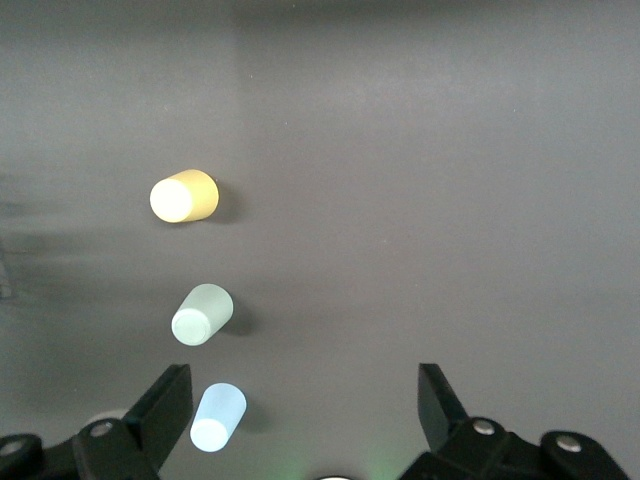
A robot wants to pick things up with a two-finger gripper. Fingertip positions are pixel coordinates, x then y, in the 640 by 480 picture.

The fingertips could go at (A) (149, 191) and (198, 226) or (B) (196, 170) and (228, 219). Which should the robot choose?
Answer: A

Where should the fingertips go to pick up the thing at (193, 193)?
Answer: [[173, 169], [194, 226]]

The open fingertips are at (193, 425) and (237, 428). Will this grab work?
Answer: Yes

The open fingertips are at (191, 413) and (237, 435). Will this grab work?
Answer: Yes

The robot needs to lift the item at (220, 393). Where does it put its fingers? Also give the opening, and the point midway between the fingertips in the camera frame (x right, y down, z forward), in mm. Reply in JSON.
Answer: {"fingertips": [[192, 412], [240, 431]], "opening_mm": 80, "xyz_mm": [-166, 282, 600]}

